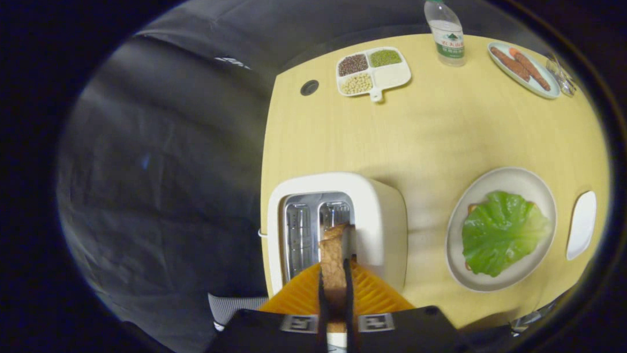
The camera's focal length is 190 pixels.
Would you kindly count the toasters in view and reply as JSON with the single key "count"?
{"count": 1}
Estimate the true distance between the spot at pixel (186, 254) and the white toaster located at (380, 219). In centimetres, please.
64.5
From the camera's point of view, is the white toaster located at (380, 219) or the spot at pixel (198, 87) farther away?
spot at pixel (198, 87)
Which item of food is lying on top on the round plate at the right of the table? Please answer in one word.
Lettuce
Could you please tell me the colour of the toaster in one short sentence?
The toaster is white.
